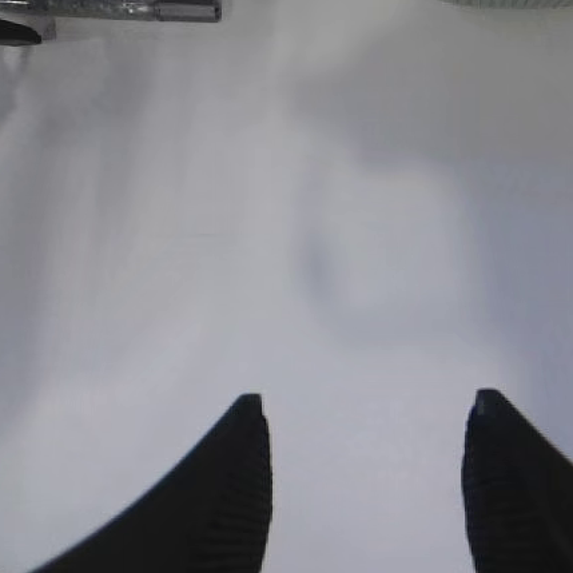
The silver glue pen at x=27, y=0 lies ahead of the gripper tips, along the gripper axis, by 0.294 m.
Measured against the claw, the silver glue pen lies left.
Relative to where the jaws point in the wrist view, the silver glue pen is 0.059 m up.
